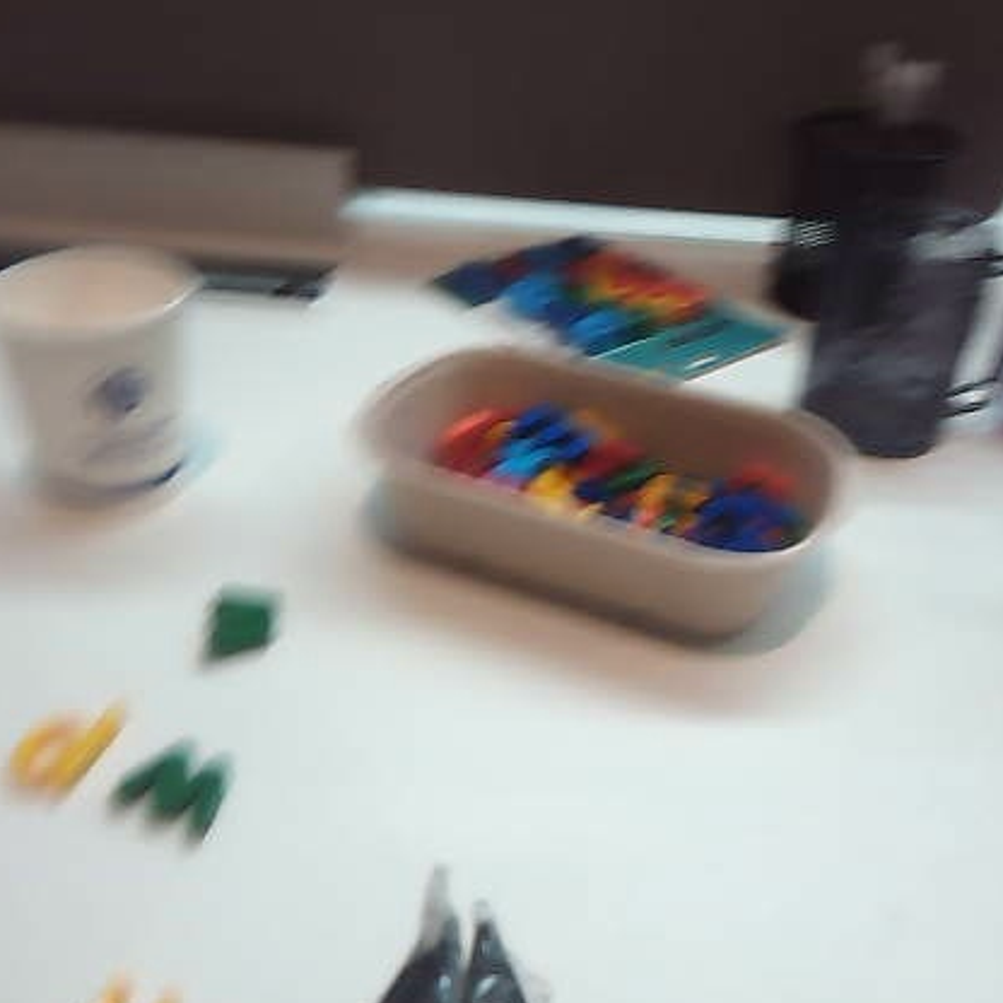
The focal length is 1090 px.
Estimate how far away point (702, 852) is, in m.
0.321
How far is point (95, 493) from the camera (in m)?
0.429
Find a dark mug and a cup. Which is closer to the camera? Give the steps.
Dark mug: at (900, 304), depth: about 46.8 cm
Cup: at (102, 336), depth: about 38.8 cm
Compare the depths: 38.8 < 46.8
Closer: cup
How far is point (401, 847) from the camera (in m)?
0.317
